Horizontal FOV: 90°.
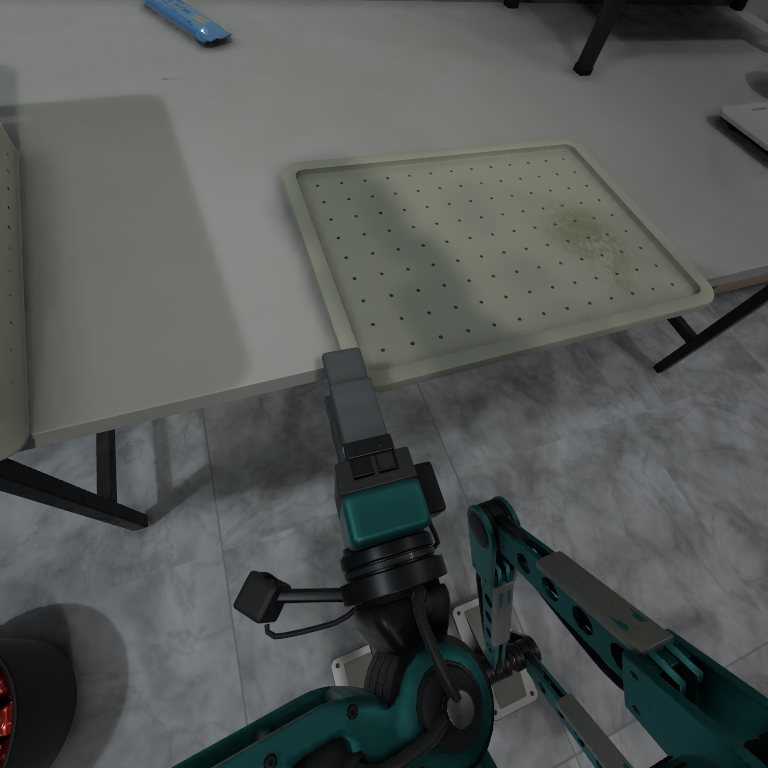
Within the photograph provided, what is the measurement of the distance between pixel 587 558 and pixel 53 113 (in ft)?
4.208

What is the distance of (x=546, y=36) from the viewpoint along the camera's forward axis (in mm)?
729

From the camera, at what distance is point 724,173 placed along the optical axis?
0.560 metres

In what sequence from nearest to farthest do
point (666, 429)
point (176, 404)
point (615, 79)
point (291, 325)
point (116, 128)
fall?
point (176, 404), point (291, 325), point (116, 128), point (615, 79), point (666, 429)

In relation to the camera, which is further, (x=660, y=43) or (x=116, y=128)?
(x=660, y=43)

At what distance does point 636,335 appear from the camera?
1.335 metres

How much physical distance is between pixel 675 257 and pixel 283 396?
90.5 centimetres

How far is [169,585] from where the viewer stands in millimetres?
831

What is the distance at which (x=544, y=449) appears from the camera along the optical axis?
1.087 metres

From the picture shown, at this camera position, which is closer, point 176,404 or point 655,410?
point 176,404

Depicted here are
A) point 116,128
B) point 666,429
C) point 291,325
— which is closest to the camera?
point 291,325

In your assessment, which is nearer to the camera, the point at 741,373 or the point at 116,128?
the point at 116,128

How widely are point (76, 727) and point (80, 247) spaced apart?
0.890 meters

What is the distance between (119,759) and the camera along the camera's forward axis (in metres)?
0.696

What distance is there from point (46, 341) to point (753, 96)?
3.764ft

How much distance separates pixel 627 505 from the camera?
3.396 feet

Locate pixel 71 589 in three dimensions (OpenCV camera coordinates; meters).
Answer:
(-0.662, 0.435, 0.808)

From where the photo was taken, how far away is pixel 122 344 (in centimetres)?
31.8

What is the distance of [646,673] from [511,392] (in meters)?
0.894

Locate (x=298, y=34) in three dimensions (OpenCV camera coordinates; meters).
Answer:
(-0.139, -0.567, 0.619)

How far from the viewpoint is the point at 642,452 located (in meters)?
1.118

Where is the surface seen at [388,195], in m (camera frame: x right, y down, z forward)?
(0.005, -0.219, 0.442)

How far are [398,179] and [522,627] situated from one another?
947 millimetres
